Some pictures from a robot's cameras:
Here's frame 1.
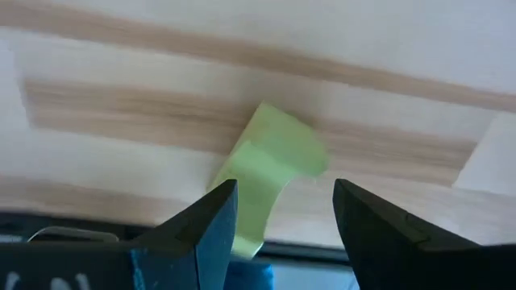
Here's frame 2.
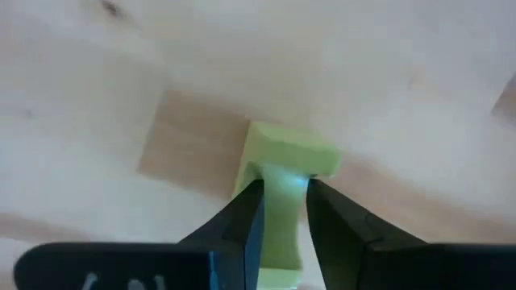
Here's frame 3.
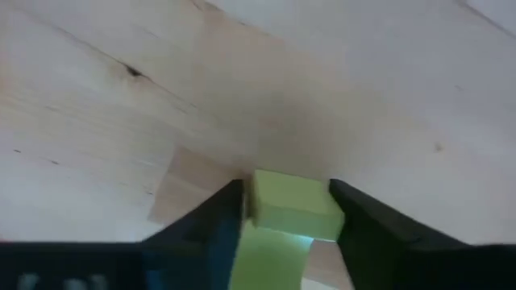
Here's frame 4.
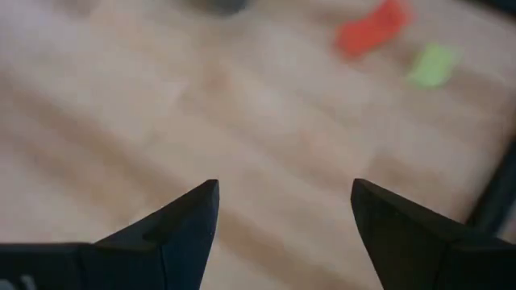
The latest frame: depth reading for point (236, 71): 28.1 cm
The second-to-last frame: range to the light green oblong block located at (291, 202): 8.3 cm
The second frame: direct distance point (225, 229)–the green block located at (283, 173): 6.2 cm
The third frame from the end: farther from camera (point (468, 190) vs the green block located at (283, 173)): point (468, 190)
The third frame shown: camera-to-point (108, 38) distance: 9.0 cm
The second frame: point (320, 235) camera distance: 8.7 cm
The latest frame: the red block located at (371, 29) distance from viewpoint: 26.5 cm
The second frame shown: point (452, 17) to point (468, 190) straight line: 10.6 cm
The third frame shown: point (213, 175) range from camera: 11.0 cm
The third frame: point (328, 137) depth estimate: 11.0 cm
